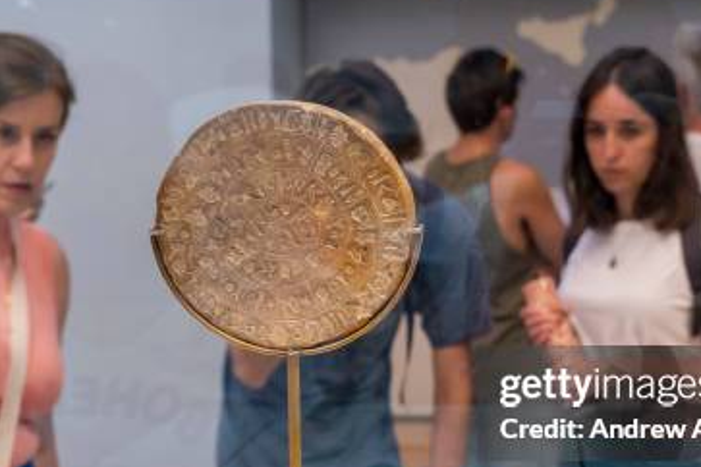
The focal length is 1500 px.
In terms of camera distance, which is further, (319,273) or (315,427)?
(315,427)

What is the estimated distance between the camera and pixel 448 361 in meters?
2.82

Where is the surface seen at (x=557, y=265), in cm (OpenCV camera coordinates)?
(38, 6, 279)

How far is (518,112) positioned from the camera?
2809mm

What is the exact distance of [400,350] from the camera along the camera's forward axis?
284cm

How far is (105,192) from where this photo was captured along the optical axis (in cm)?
294

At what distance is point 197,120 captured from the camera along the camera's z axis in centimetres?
292

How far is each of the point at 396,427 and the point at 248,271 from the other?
35.5 inches

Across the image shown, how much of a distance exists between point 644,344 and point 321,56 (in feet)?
2.66

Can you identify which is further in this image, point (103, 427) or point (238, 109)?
point (103, 427)

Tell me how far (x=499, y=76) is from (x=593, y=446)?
71cm

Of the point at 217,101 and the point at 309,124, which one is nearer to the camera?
the point at 309,124

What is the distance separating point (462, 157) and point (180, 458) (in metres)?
0.82

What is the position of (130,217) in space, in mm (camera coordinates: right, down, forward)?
(-430, -32, 2938)

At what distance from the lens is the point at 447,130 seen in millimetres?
2814

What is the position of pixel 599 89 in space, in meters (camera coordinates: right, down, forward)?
(0.46, -0.27, 2.78)

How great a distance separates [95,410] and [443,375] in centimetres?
71

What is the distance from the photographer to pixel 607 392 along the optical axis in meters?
2.75

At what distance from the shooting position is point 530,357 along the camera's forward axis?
2.78m

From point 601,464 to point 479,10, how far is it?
2.88 ft

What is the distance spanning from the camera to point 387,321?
2836 millimetres
